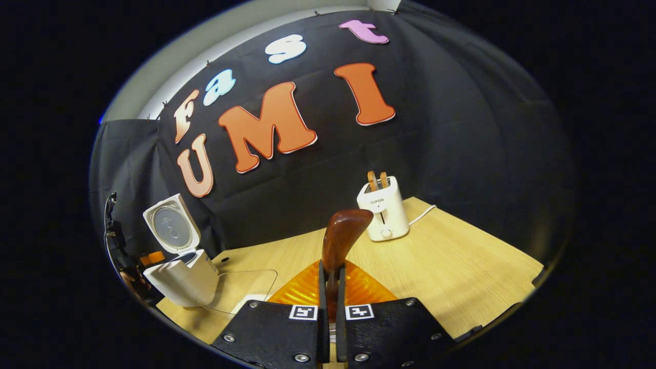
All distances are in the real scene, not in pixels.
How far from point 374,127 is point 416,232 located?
424mm

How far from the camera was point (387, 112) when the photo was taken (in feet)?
1.71

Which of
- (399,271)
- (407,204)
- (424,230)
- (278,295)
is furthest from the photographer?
(407,204)

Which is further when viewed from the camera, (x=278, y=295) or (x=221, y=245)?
(x=221, y=245)

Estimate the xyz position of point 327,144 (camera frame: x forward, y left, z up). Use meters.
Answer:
(0.573, 0.007, 0.179)

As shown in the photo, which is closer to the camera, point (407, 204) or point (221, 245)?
point (407, 204)

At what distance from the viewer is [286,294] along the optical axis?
0.268ft

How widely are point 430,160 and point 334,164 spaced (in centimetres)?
38.4

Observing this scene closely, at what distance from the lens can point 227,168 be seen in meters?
0.61

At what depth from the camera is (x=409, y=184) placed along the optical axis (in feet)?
2.01

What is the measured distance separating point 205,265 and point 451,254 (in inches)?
28.59

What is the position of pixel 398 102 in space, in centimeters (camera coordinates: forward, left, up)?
(50.5, -26.2, 37.3)

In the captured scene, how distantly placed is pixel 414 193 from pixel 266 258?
67.4 cm

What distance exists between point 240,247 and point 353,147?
2.682ft

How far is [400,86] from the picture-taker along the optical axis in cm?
48.2

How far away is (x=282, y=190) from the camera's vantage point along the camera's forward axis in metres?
0.64

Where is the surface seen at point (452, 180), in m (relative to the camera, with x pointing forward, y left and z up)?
(0.501, -0.470, 0.035)

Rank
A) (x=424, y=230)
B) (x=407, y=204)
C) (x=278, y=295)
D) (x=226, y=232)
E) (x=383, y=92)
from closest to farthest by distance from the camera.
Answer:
(x=278, y=295)
(x=424, y=230)
(x=383, y=92)
(x=407, y=204)
(x=226, y=232)

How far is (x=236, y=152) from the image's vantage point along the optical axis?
23.19 inches

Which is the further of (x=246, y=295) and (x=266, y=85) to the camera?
(x=266, y=85)

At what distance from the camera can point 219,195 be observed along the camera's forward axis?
0.66 metres

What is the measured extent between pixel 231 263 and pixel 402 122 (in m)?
0.99

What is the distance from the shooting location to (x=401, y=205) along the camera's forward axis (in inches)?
16.14
